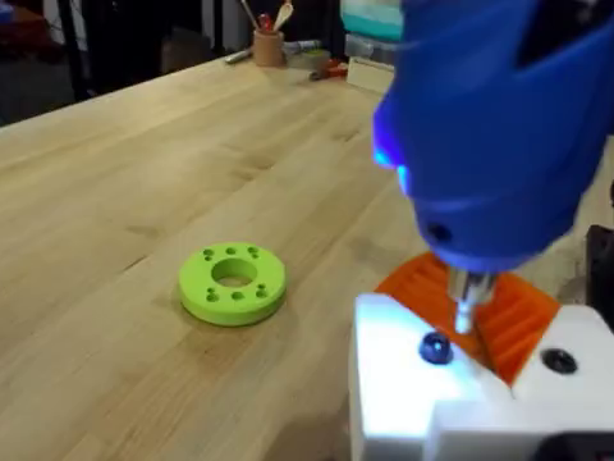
Depth-wise, which is further back, the point at x=413, y=158 or the point at x=484, y=313? Reply in plain English.

Between the point at x=484, y=313 and the point at x=413, y=158, the one that lies farther from the camera is the point at x=484, y=313.

What's the camera depth reading for the point at x=585, y=433? Reply in plain English.

In camera coordinates, the point at x=585, y=433 has a depth of 6.7 centimeters.

Can you tell me whether the point at x=494, y=346 or the point at x=120, y=387 is closer to the camera? Reply in plain English.

Of the point at x=494, y=346 and the point at x=120, y=387, the camera is closer to the point at x=494, y=346.

Which has the lower depth value, the point at x=394, y=370 or the point at x=366, y=192? Reply in plain English.

Of the point at x=394, y=370 and the point at x=366, y=192, nearest the camera position is the point at x=394, y=370.

Calculate the distance from the point at x=120, y=387 to the point at x=585, y=433. Reply in plain English.

The distance from the point at x=120, y=387 to the point at x=585, y=433 is 30.9 centimeters.

How far is the point at x=413, y=158 away from the point at x=394, y=370? Reply in plain English.

Straight-line distance, the point at x=413, y=158 to the point at x=394, y=370: 4.3 centimeters.

